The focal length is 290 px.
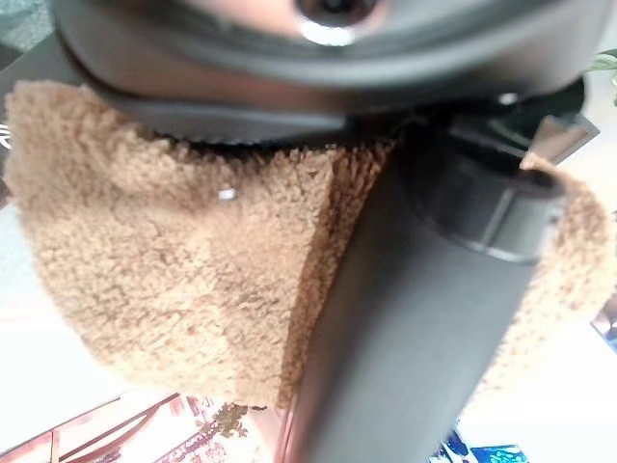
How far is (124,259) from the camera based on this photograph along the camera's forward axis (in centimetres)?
8.7

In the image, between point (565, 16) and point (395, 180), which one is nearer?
point (565, 16)

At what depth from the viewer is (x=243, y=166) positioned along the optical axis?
0.256 feet

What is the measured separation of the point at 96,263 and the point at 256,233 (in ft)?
0.157

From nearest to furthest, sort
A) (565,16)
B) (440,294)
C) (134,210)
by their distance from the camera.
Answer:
(565,16), (440,294), (134,210)

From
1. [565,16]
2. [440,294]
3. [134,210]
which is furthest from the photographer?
[134,210]

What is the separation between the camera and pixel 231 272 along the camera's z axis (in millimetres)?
92

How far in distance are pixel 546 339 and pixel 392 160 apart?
0.077 m

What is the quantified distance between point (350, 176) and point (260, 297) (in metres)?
0.048

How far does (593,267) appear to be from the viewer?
82mm

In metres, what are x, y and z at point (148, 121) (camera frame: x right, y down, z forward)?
(-0.036, -0.026, 0.062)

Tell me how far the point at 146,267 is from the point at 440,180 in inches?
3.33

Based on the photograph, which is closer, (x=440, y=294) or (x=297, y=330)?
(x=440, y=294)

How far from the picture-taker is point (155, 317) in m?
0.090

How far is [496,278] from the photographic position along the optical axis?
60mm

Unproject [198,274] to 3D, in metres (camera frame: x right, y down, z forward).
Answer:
(-0.039, 0.010, 0.091)

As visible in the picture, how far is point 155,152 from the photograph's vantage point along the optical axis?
7.4cm

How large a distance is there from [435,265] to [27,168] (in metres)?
0.107

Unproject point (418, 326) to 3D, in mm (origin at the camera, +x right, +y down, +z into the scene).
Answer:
(22, 19, 66)

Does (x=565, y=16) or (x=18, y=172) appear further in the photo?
(x=18, y=172)

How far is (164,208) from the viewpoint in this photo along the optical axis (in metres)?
0.084

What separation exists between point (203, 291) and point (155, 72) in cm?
6.2

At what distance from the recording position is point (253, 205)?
0.270 feet
